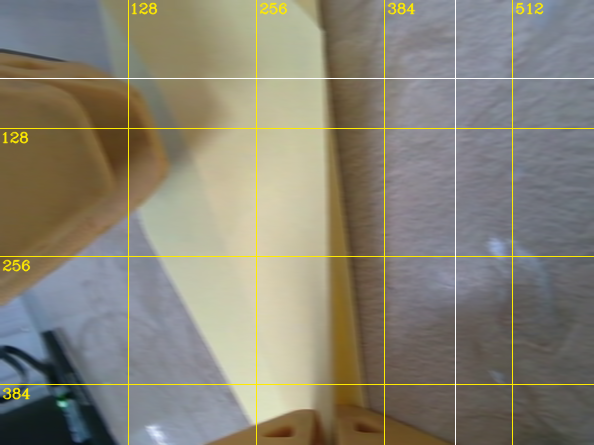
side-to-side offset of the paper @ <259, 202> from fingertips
14 mm left
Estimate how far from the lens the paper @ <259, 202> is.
90 mm
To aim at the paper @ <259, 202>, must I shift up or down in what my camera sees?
up
